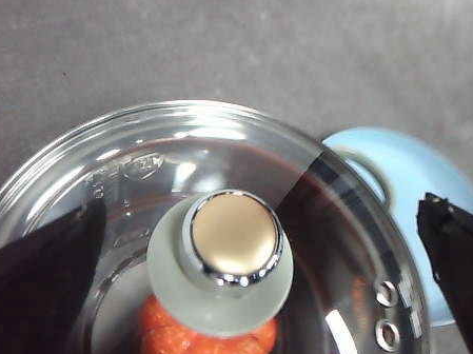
<question>For pointing straight at the knob at 232,234, is the needed shift up or down in the camera frame? Answer in a sentence.</question>
<answer>In the wrist camera image, pointing straight at the knob at 232,234 requires the gripper to move down.</answer>
<question>How much reach is still needed along the approach axis to get level with the knob at 232,234? Round it. Answer in a sentence.</question>
<answer>The approach depth from the fingertips to the knob at 232,234 is about 3 inches.</answer>
<question>Which way is the knob at 232,234 from the gripper, left or right? Answer in a sentence.</question>
<answer>Relative to my fingers, the knob at 232,234 is on my left.</answer>
